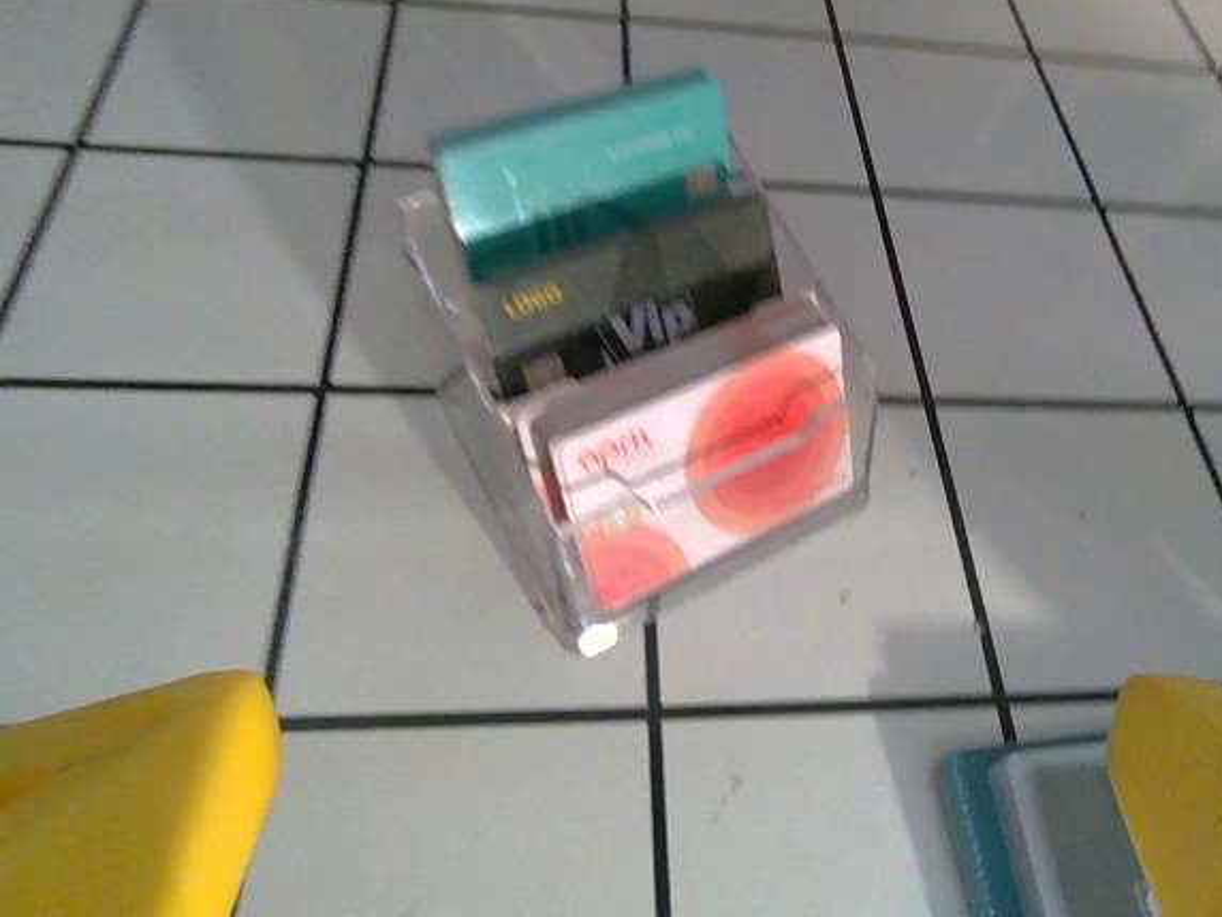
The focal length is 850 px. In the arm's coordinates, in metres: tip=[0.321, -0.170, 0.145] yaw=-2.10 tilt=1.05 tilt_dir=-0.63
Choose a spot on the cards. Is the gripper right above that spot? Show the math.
Cards: pixel (641, 319)
Going straight down, the gripper lands at: (596, 847)
Error right in the picture ≈ 0.002 m
Error up in the picture ≈ 0.127 m
Picture right, in the arm's axes = (cos(yaw), sin(yaw)) = (cos(-2.10), sin(-2.10)) = (-0.505, -0.863)
Picture up, in the arm's axes = (-sin(yaw), cos(yaw)) = (0.863, -0.505)
Move = error right × picture right + error up × picture up = 0.002 × (-0.505, -0.863) + 0.127 × (0.863, -0.505) = (0.109, -0.066) m
Target = tip + move = (0.321, -0.170) + (0.109, -0.066) = (0.430, -0.236) m
Length of the move = √(0.109² + (-0.066)²) = 0.127 m
Lined up (within 0.02 m)? 0.127 ≥ 0.02, so no
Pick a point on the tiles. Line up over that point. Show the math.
Tiles: pixel (1111, 319)
Going straight down, the gripper lands at: (596, 847)
Error right in the picture ≈ 0.188 m
Error up in the picture ≈ 0.183 m
Picture right, in the arm's axes = (cos(yaw), sin(yaw)) = (cos(-2.10), sin(-2.10)) = (-0.505, -0.863)
Picture up, in the arm's axes = (-sin(yaw), cos(yaw)) = (0.863, -0.505)
Move = error right × picture right + error up × picture up = 0.188 × (-0.505, -0.863) + 0.183 × (0.863, -0.505) = (0.063, -0.255) m
Target = tip + move = (0.321, -0.170) + (0.063, -0.255) = (0.384, -0.425) m
Length of the move = √(0.063² + (-0.255)²) = 0.263 m
Lined up to begin with (within 0.02 m)? 0.263 ≥ 0.02, so no
